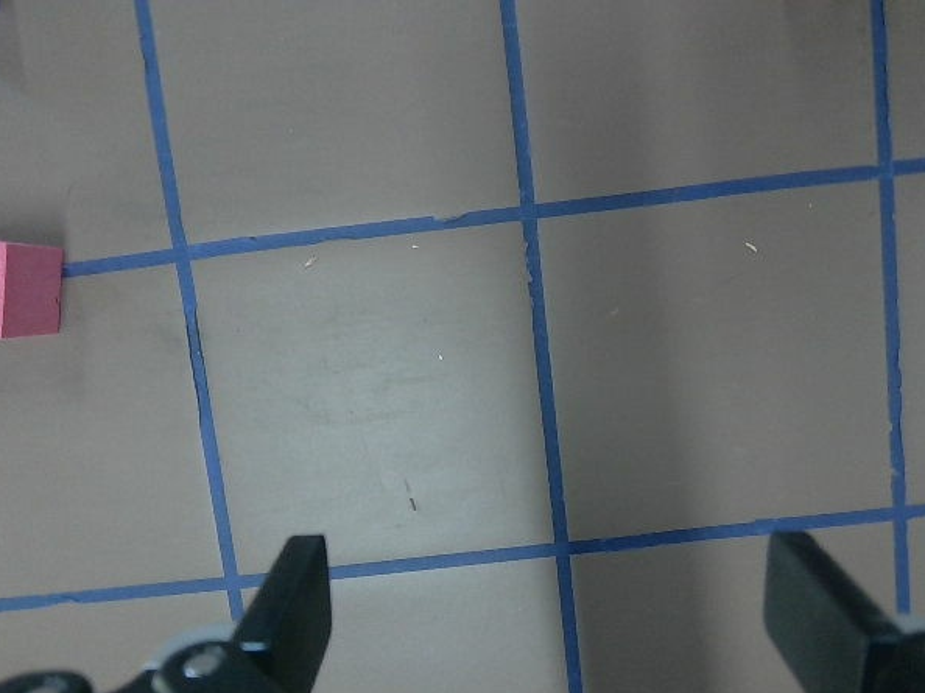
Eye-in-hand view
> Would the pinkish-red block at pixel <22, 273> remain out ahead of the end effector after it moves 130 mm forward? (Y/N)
Y
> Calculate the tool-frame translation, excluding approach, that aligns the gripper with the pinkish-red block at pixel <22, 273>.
It's 12.6 in left and 1.4 in up in the gripper's frame.
